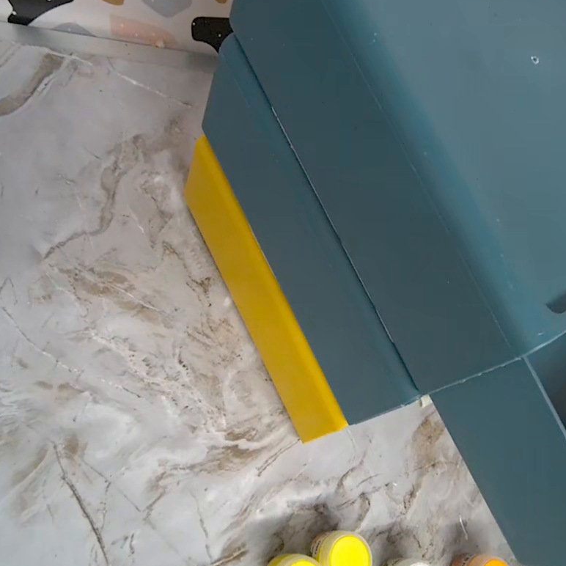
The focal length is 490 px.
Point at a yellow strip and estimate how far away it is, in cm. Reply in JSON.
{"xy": [235, 249], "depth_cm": 33.3}
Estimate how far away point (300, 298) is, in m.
0.289
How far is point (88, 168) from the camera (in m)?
0.368
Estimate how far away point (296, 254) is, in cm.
27.3
